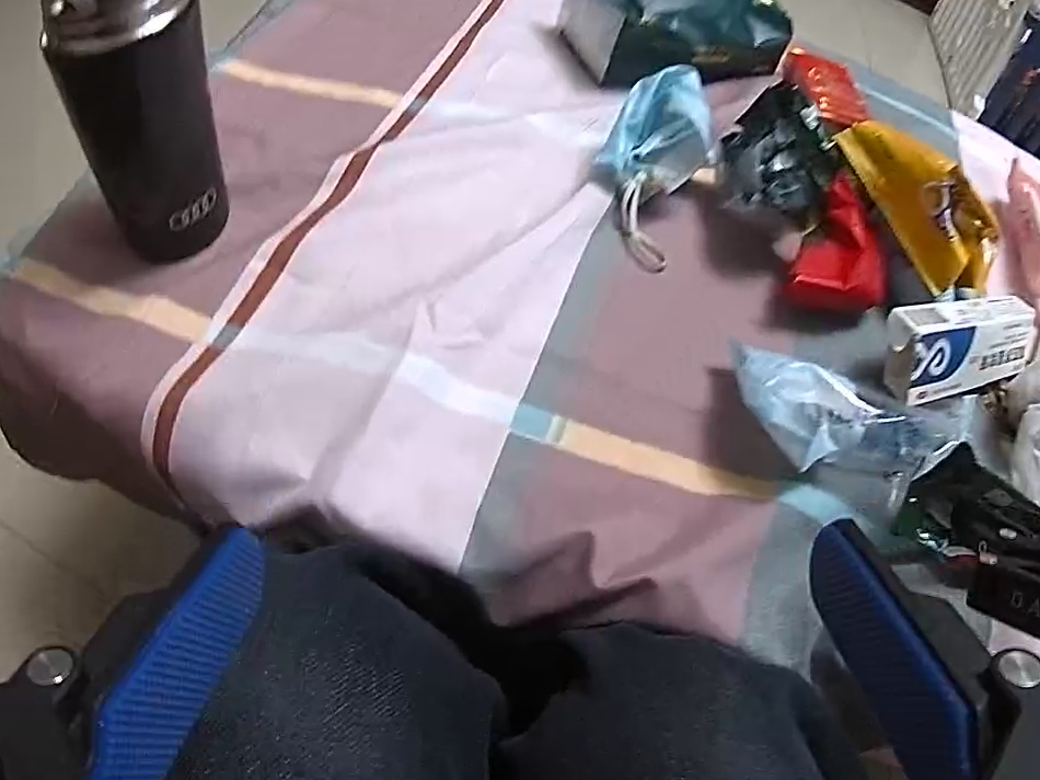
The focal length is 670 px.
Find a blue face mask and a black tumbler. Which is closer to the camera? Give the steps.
Blue face mask: pixel (660, 139), depth ≈ 36.6 cm
Black tumbler: pixel (140, 106), depth ≈ 23.8 cm
Depths: 23.8 < 36.6
Closer to the camera: black tumbler
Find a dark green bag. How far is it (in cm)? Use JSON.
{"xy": [671, 8], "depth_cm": 41.8}
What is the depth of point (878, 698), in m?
0.083
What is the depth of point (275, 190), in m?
0.353
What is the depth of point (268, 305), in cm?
30.9
